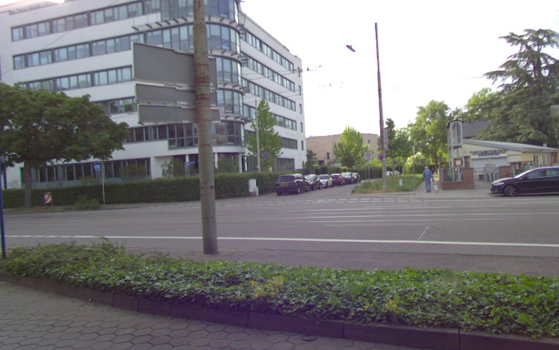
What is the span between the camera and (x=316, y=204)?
23901 mm

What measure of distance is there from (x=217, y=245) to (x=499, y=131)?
72019 millimetres

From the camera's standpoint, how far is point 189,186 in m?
32.4

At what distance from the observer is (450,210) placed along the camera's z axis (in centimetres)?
1644

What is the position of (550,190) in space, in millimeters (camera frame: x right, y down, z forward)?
(14374, 809, 21907)

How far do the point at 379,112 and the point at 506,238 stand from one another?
21.5 m

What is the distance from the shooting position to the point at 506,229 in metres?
11.0

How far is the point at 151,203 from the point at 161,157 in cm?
1025

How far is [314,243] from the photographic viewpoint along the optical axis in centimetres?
1086

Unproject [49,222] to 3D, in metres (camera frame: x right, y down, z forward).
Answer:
(-11.93, 2.42, 22.47)

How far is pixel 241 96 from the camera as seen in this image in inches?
1757

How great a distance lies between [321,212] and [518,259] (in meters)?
11.9

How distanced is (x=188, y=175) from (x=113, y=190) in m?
6.56

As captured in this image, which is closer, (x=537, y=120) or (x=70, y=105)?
(x=70, y=105)

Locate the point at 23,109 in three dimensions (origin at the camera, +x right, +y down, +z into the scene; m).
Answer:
(-17.63, -4.37, 29.91)

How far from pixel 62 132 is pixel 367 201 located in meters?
22.5

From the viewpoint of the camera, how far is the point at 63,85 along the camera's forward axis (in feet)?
154

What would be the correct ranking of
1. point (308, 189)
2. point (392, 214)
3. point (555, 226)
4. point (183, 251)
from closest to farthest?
1. point (183, 251)
2. point (555, 226)
3. point (392, 214)
4. point (308, 189)

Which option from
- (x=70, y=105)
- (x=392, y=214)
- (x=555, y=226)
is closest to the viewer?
(x=555, y=226)

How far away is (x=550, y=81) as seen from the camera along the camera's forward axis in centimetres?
7025

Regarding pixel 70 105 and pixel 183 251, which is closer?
pixel 183 251

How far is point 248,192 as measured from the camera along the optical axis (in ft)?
113

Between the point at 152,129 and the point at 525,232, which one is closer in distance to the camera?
the point at 525,232
